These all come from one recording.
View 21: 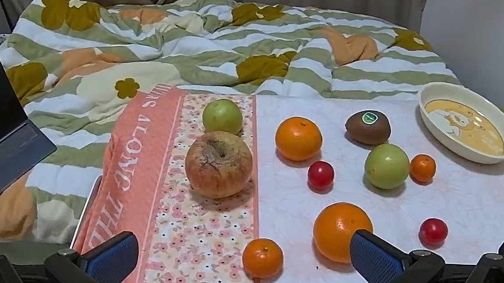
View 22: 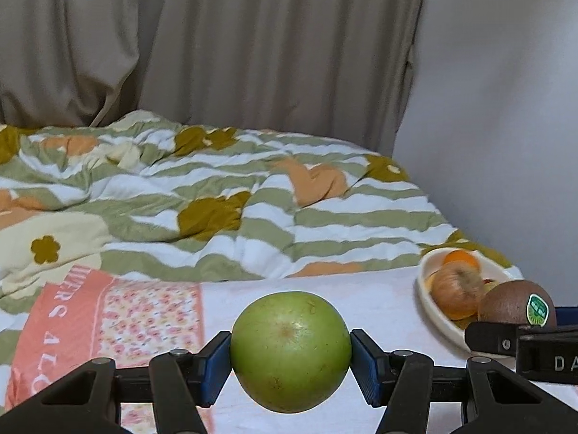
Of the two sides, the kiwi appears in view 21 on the right.
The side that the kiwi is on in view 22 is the right.
